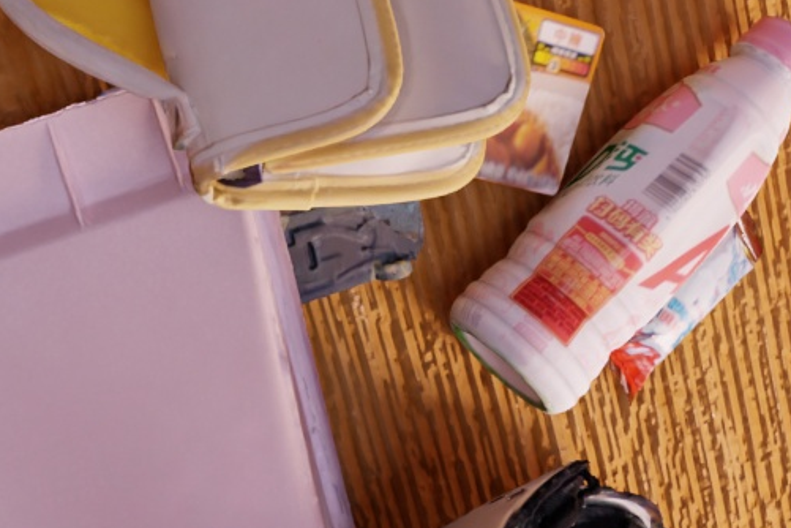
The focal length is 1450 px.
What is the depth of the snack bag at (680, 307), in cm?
67.3
